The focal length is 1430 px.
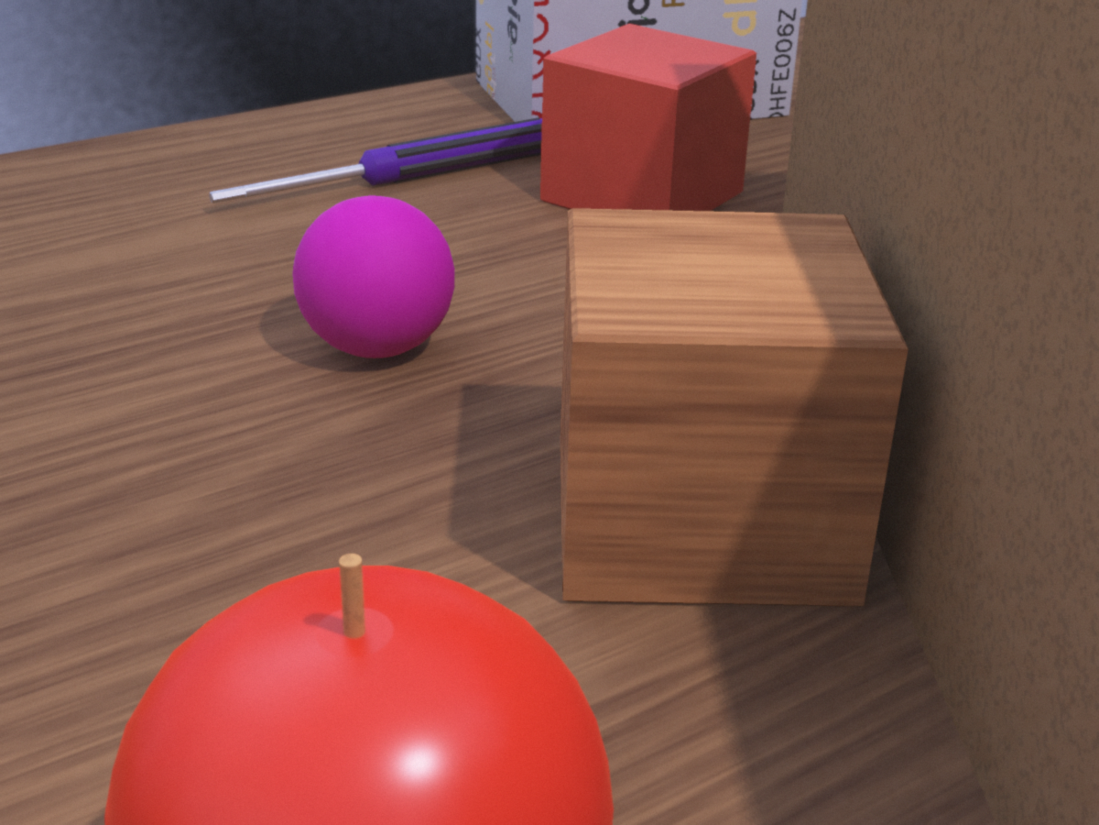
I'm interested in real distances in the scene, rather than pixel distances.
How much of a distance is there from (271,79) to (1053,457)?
245.2 centimetres

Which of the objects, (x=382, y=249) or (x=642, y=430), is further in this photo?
(x=382, y=249)

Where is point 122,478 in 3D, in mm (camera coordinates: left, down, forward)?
(88, 13, 293)

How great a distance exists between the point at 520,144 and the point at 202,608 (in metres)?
0.233

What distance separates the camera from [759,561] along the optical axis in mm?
256

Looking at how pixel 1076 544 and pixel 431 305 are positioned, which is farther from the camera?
pixel 431 305

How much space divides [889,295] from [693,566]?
6.5 centimetres

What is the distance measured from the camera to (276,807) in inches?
5.90

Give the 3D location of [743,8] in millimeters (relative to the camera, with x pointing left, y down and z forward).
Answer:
(-64, -134, 472)

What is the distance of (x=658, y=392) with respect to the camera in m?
0.238

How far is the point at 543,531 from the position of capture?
28.1 centimetres

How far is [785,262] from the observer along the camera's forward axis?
260mm

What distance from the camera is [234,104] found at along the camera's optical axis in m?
2.390

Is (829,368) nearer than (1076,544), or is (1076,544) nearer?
(1076,544)

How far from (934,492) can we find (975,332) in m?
0.033

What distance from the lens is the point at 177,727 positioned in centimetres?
15.9

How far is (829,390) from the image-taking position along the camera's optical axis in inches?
9.37
